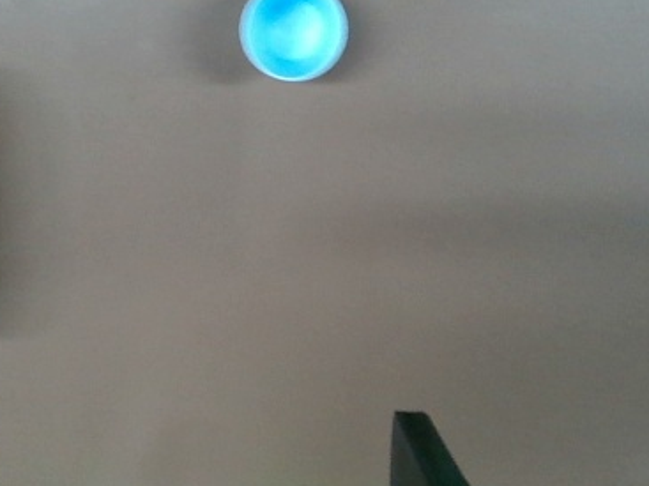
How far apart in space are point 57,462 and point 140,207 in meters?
0.296

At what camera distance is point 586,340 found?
71.6cm

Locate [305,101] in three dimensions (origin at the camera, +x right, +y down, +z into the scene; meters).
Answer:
(-0.018, -0.128, 0.616)

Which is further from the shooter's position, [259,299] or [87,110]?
[259,299]

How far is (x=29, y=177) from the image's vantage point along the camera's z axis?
0.612 meters

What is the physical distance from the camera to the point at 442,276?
0.681m

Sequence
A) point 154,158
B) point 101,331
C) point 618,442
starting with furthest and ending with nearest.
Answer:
point 618,442
point 101,331
point 154,158

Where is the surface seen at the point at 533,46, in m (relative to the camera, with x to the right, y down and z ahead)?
(0.182, -0.174, 0.620)

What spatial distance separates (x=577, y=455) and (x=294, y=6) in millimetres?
536

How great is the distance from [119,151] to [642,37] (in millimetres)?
477

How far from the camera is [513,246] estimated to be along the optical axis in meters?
0.678

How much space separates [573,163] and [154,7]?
0.406 meters

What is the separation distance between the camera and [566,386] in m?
0.730

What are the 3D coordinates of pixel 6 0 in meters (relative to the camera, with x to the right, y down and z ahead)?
(-0.280, -0.214, 0.560)

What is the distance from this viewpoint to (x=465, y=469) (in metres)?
0.751

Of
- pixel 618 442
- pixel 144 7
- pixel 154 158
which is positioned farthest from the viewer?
pixel 618 442

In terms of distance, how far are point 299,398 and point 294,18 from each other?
1.224 ft

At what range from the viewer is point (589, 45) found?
0.624 m

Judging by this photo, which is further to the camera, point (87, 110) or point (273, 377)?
point (273, 377)

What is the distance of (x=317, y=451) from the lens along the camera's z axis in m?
0.730

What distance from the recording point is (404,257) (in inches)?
26.41

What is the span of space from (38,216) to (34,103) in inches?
4.27

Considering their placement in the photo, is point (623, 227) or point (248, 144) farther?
point (623, 227)
